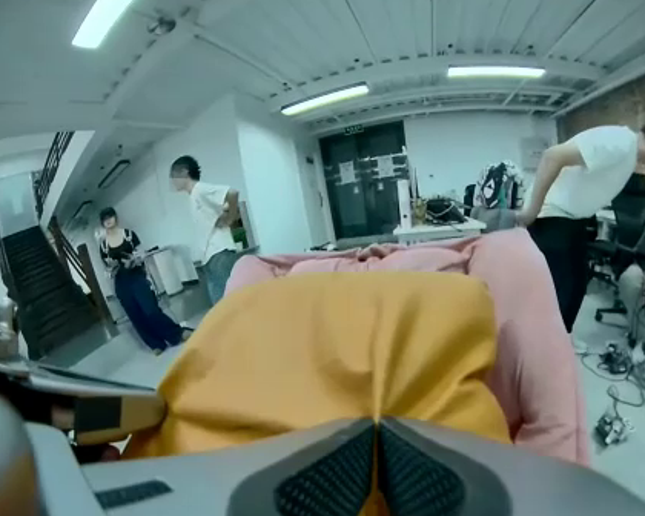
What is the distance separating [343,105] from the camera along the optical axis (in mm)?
3694

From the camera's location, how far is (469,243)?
38.2 centimetres

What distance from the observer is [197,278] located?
348.3 centimetres

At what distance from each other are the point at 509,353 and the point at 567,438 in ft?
0.448

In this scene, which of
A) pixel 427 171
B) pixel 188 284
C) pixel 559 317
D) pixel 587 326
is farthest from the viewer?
pixel 427 171

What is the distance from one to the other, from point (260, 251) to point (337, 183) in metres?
2.509

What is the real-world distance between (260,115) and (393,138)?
2.487m

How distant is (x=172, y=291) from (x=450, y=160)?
203.93 inches

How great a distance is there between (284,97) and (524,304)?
13.066 ft

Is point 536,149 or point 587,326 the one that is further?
point 536,149

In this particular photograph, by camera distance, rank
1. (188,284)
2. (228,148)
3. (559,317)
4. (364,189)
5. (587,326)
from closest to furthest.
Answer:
(559,317) < (587,326) < (228,148) < (188,284) < (364,189)

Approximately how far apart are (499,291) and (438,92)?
4.175 meters

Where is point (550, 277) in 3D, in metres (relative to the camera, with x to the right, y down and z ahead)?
(0.340, 0.014, 0.245)

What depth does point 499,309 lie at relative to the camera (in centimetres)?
27.4

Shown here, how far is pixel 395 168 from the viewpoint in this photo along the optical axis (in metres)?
4.371

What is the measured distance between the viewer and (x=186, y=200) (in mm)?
3319

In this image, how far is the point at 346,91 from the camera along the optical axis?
2.683 m

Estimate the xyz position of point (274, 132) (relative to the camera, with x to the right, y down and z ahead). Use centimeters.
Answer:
(-78.8, -191.8, 353.9)

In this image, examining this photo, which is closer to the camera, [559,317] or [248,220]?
[559,317]

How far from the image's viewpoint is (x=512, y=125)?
328.8 centimetres

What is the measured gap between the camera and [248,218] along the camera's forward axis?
3.052 m

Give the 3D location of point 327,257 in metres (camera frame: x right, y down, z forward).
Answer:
(0.011, -0.002, 0.497)
